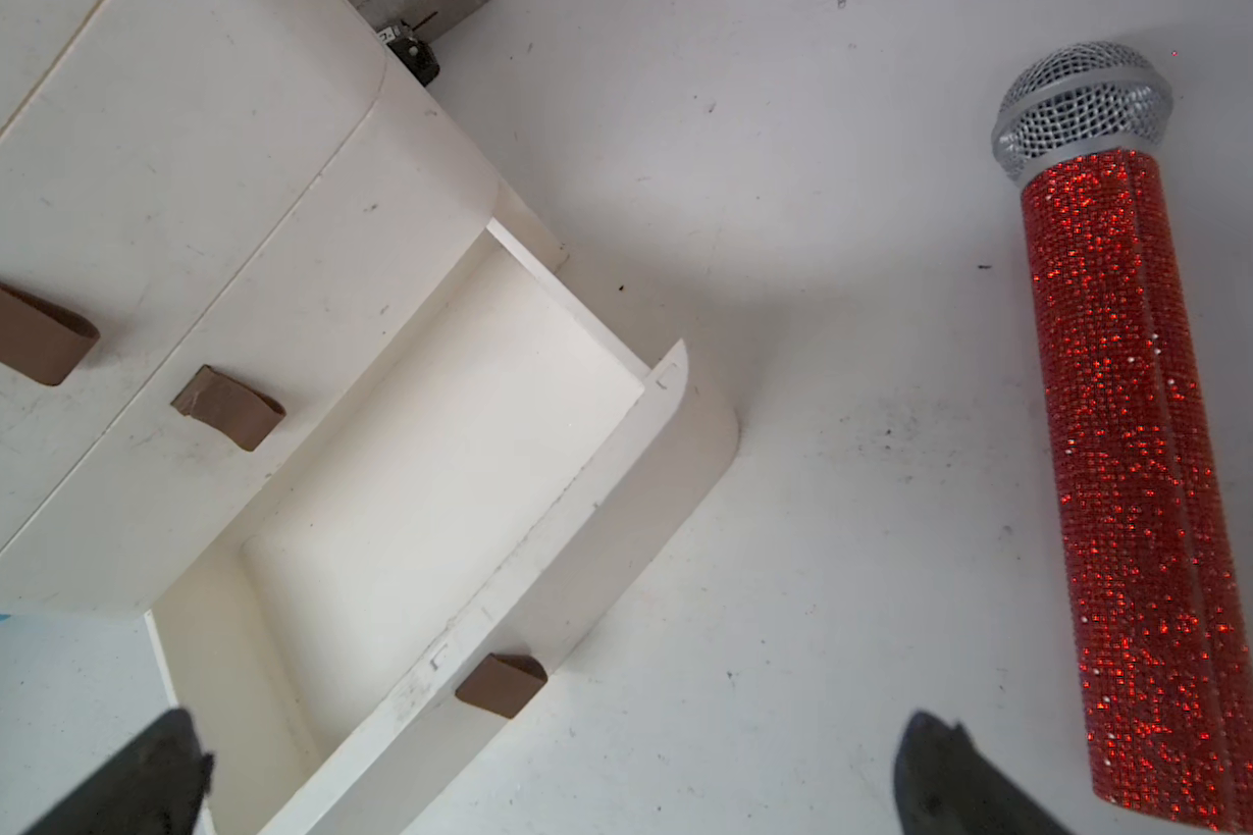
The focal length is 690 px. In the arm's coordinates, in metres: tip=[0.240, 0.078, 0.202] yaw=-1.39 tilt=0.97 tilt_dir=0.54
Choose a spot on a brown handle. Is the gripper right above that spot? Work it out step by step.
Brown handle: at (31, 333)
Spot straight below the gripper: (781, 714)
Error right in the image ≈ -0.174 m
Error up in the image ≈ 0.099 m
Image right, in the arm's axes = (cos(yaw), sin(yaw)) = (cos(-1.39), sin(-1.39)) = (0.180, -0.984)
Image up, in the arm's axes = (-sin(yaw), cos(yaw)) = (0.984, 0.180)
Move = error right × image right + error up × image up = -0.174 × (0.180, -0.984) + 0.099 × (0.984, 0.180) = (0.066, 0.189) m
New position = tip + move = (0.240, 0.078) + (0.066, 0.189) = (0.306, 0.267) m
Distance to move = √(0.066² + 0.189²) = 0.200 m
Lined up (within 0.02 m)? 0.200 ≥ 0.02, so no
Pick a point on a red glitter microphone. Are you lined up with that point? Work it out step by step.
Red glitter microphone: at (1179, 759)
Spot straight below the gripper: (781, 714)
Error right in the image ≈ 0.105 m
Error up in the image ≈ -0.007 m
Image right, in the arm's axes = (cos(yaw), sin(yaw)) = (cos(-1.39), sin(-1.39)) = (0.180, -0.984)
Image up, in the arm's axes = (-sin(yaw), cos(yaw)) = (0.984, 0.180)
Move = error right × image right + error up × image up = 0.105 × (0.180, -0.984) + (-0.007) × (0.984, 0.180) = (0.012, -0.105) m
New position = tip + move = (0.240, 0.078) + (0.012, -0.105) = (0.252, -0.027) m
Distance to move = √(0.012² + (-0.105)²) = 0.106 m
Lined up (within 0.02 m)? 0.106 ≥ 0.02, so no
